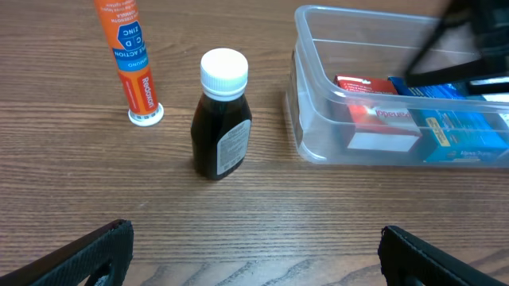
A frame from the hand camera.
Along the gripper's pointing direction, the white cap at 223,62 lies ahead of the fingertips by 0.092 m.
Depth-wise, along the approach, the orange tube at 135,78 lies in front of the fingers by 0.148 m.
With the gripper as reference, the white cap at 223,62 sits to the left.
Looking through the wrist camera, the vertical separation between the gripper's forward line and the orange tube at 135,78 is 0.027 m up.
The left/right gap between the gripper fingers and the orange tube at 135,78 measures 0.101 m left.
